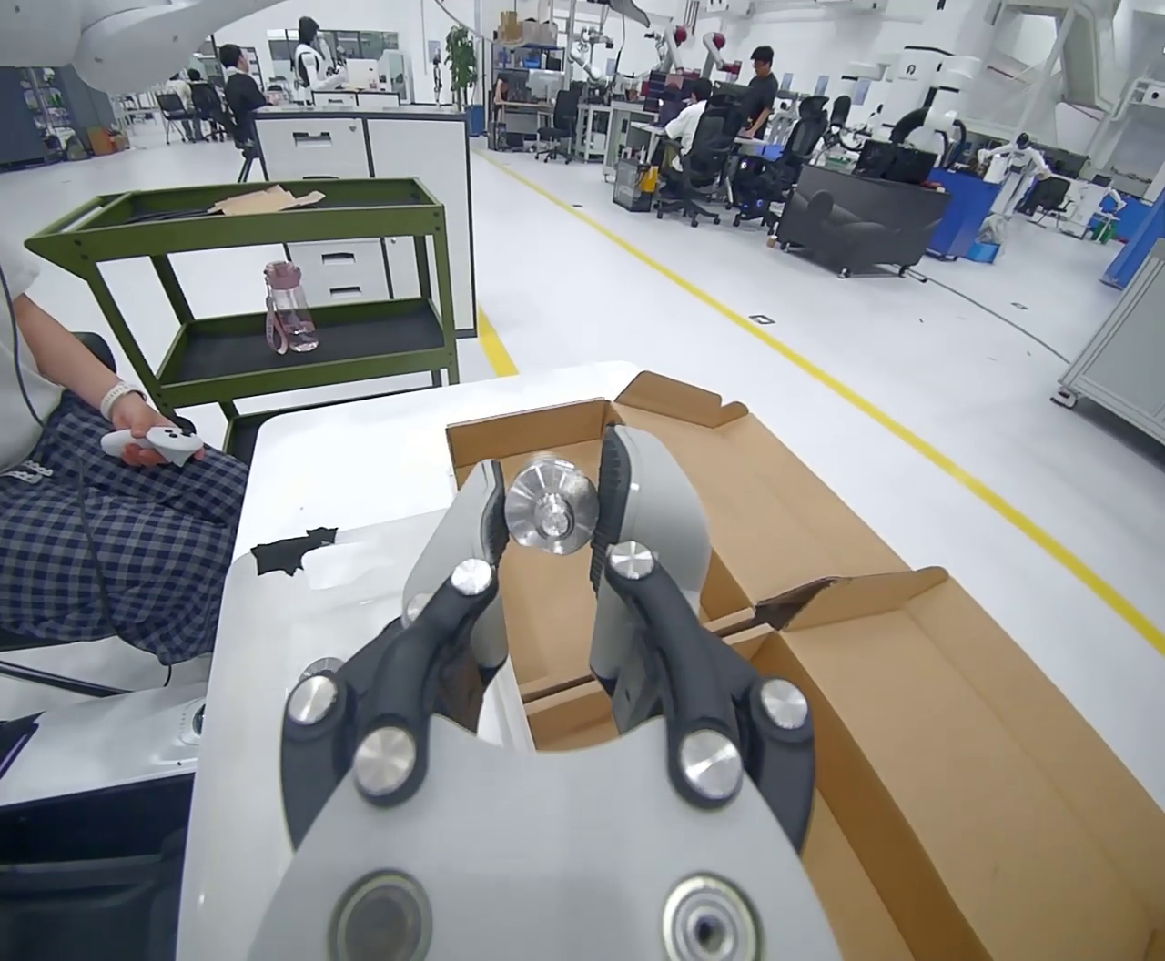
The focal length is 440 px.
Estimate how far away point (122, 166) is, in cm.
358.8
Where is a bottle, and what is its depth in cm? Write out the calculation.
Pixel: (288, 318)
Endpoints: (273, 262), (295, 351)
Size in pixels = √((295 - 273)² + (351 - 262)²) = 92 px
True size ≈ 21.7 cm
Depth = focal length × true size / size in pixels = 440 × 21.7 / 92 = 103.8 cm
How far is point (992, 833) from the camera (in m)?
0.261
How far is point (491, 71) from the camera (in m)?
4.920
